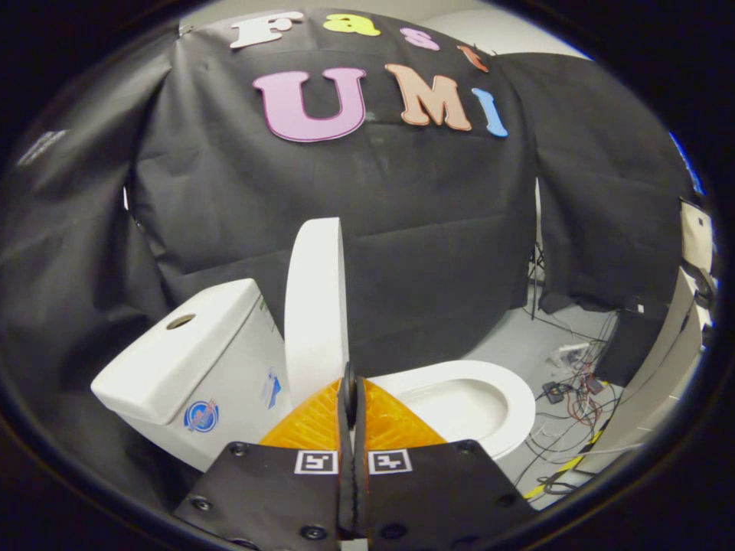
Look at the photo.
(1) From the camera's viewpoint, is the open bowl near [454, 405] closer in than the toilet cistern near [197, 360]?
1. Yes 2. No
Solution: 2
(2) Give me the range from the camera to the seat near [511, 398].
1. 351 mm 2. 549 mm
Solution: 1
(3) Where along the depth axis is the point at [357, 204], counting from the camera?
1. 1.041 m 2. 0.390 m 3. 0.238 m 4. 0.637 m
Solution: 4
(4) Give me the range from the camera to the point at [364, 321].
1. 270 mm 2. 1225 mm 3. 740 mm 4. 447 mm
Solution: 3
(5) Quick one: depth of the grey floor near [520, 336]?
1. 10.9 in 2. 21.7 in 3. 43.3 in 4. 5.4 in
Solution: 3
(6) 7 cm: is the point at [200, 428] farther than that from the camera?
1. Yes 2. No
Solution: 1
